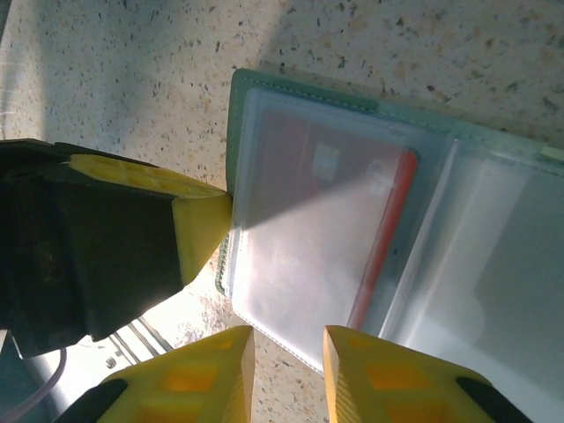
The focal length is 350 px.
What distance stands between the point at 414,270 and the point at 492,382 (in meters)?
0.037

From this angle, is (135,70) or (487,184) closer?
(487,184)

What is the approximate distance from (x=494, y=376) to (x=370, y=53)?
9.9 centimetres

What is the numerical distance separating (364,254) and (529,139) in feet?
0.171

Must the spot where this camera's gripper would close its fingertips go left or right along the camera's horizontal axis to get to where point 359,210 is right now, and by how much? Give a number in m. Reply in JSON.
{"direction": "right", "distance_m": 0.022}

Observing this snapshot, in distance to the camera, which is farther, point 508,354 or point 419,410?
point 508,354

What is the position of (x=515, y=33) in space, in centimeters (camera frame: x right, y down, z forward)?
(5.5, -4.3, 8.1)

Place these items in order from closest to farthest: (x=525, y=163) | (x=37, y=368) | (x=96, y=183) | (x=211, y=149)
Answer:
(x=525, y=163) < (x=96, y=183) < (x=211, y=149) < (x=37, y=368)

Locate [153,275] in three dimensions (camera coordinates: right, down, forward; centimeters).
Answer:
(-4.5, 2.1, 11.9)

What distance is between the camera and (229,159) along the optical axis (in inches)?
5.94

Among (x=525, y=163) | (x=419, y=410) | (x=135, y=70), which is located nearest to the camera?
(x=419, y=410)

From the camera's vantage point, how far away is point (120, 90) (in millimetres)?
194

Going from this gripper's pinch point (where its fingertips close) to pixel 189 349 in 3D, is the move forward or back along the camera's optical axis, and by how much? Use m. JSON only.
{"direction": "back", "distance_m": 0.018}

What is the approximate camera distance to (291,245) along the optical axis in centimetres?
12.4

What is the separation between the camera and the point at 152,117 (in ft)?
0.594

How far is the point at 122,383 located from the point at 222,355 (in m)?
0.019

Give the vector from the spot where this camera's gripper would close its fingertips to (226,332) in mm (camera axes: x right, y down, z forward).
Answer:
(-15, -6, -8)

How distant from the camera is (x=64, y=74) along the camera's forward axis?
9.24 inches

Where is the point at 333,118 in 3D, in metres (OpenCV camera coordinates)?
(0.015, -0.029, 0.102)

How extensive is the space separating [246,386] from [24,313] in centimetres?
7.8

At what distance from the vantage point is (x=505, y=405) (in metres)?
0.054

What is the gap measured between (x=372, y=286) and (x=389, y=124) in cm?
5.0

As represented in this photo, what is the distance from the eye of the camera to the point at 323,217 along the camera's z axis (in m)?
0.112

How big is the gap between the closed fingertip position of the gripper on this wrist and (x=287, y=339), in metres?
0.047

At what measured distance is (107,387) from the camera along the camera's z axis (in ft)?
0.201

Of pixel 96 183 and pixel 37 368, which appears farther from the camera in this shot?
pixel 37 368

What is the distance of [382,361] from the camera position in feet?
0.230
